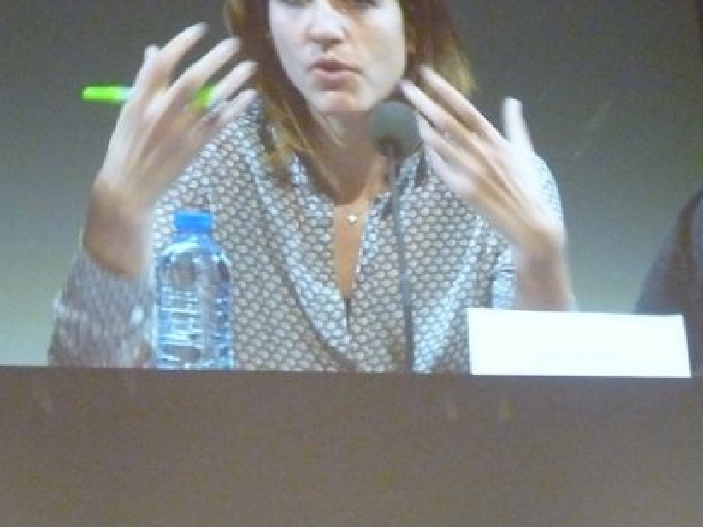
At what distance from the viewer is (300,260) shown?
4603 mm

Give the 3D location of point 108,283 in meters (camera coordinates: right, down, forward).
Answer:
(-0.75, 0.06, 4.47)

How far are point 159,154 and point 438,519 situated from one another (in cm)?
147

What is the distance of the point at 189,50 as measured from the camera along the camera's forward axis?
4.73 metres

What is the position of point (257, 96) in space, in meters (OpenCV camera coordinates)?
(-0.31, -0.55, 4.73)

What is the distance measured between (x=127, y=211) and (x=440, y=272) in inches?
40.4

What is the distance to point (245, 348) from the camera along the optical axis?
15.0 feet

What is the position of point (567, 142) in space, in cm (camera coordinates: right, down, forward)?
(75, -42, 505)

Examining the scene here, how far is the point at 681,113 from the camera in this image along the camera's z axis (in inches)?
209

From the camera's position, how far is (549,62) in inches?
202

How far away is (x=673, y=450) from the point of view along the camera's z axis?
16.3 ft

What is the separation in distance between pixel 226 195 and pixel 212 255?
0.66 feet

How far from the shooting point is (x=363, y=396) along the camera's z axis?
4.68 m

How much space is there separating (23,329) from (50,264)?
0.21 metres

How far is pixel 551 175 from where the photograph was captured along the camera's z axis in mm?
4977

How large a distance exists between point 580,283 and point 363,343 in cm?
80

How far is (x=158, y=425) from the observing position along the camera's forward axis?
450 cm

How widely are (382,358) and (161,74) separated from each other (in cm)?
117
